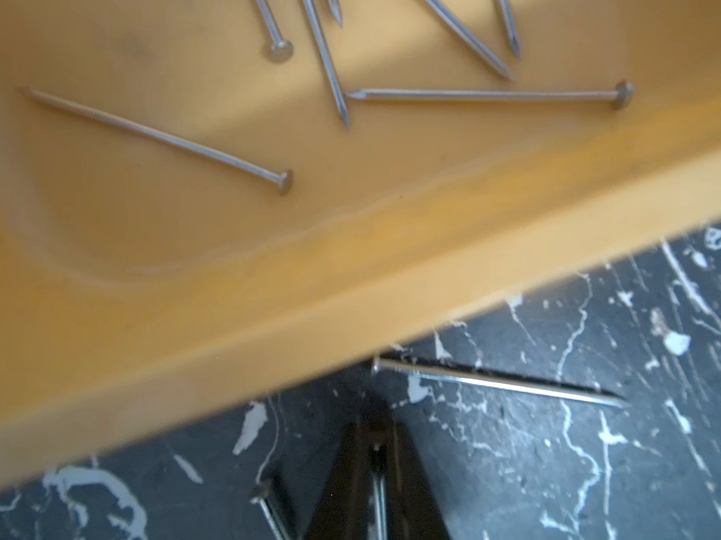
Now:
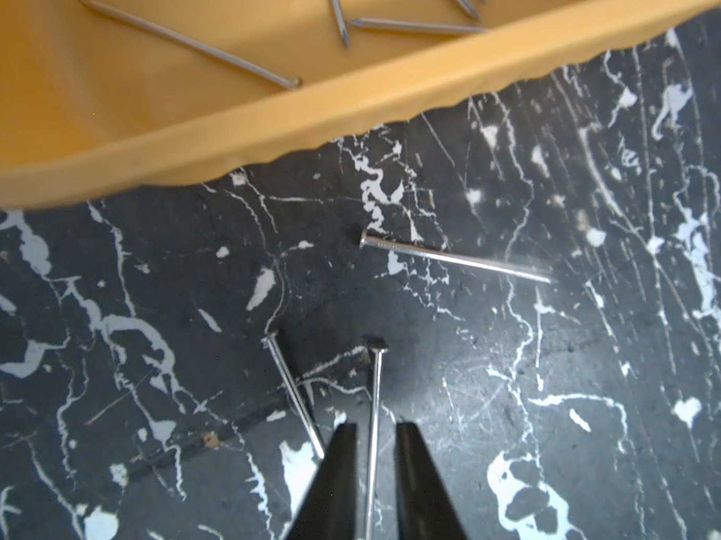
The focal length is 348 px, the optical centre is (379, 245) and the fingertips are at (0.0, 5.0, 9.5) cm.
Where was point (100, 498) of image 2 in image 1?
out of view
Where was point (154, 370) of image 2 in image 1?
[122, 533]
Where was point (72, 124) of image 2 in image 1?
[9, 249]
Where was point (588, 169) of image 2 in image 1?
[663, 256]
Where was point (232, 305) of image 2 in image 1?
[215, 449]
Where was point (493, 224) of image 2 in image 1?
[541, 332]
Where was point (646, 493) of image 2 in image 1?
out of view
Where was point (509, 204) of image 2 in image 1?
[560, 305]
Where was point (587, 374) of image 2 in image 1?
[673, 521]
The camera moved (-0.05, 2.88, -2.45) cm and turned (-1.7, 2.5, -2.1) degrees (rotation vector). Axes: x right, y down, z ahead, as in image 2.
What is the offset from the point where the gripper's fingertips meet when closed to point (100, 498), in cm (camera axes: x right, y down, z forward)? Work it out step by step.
Match in image 1: out of view, so can't triangulate
Estimated depth ≈ 11.9 cm
Right of the camera ≈ -9.6 cm
Down from the camera ≈ 8.2 cm
From the fingertips = (right, down, depth) - fingertips = (-9.6, 8.2, 11.9) - (0.0, 5.0, 9.5) = (-9.6, 3.2, 2.4) cm
Between the fingers? no
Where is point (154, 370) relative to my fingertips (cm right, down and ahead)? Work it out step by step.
Match in image 1: (122, 533)
Lens distortion: small
With the camera's turn undone = (122, 533) rotated by (1.7, -2.5, 2.1) degrees = (94, 516)
Parallax in y = 516 - 370 = 146 px
Pixels from centre = 516 - 245 = 271 px
Depth = (focal length × move down - pixels from centre × move ahead) / parallax = (348 × 2.88 - 271 × (-2.45)) / 146 = (1002.24 - (-663.95)) / 146 = 1666.19 / 146 = 11.4 cm
Right of the camera ≈ -7.4 cm
Down from the camera ≈ 3.9 cm
From the fingertips = (right, down, depth) - fingertips = (-7.4, 3.9, 11.4) - (0.0, 5.0, 9.5) = (-7.4, -1.1, 1.9) cm
Between the fingers? no
